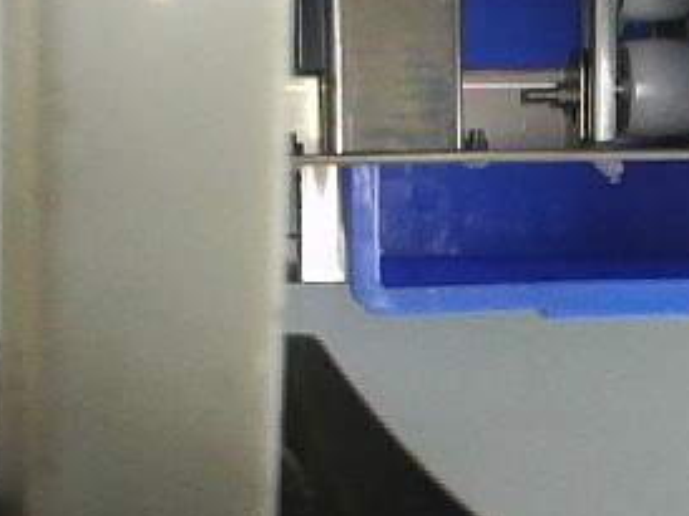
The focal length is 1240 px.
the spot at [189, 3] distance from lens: 79 millimetres
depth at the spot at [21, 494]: 83 millimetres
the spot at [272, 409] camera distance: 84 millimetres
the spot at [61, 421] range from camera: 82 millimetres
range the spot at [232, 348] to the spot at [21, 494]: 17 millimetres
